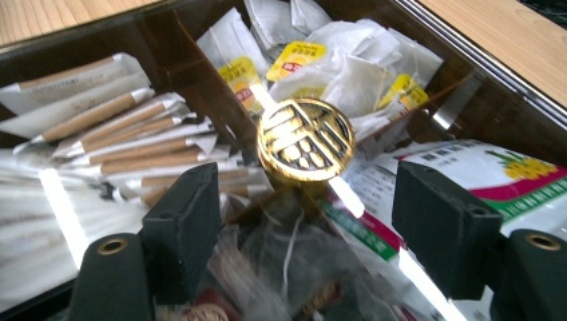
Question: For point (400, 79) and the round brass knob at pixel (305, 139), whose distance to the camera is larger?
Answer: Point (400, 79)

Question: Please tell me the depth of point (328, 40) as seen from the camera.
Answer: 168 millimetres

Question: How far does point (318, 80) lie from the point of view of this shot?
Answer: 151 millimetres

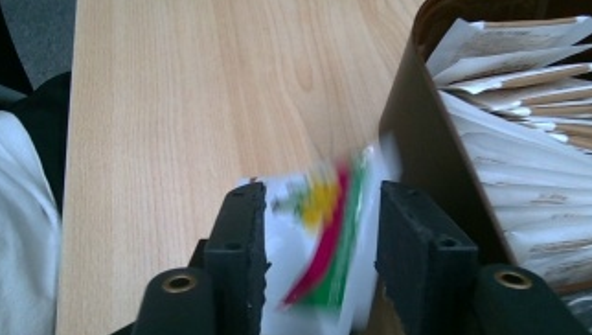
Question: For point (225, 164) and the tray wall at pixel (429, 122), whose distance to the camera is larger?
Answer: Point (225, 164)

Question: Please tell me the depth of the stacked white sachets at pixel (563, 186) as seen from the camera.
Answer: 136 millimetres

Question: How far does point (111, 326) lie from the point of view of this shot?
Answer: 157 millimetres

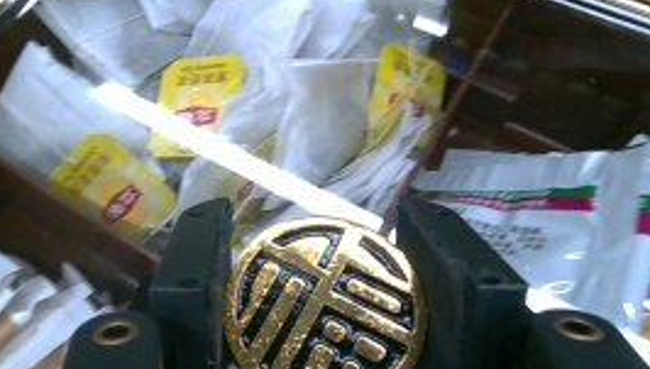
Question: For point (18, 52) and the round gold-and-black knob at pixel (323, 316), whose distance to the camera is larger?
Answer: Point (18, 52)

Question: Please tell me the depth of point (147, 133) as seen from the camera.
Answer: 153 millimetres

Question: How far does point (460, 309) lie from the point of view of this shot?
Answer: 76 millimetres

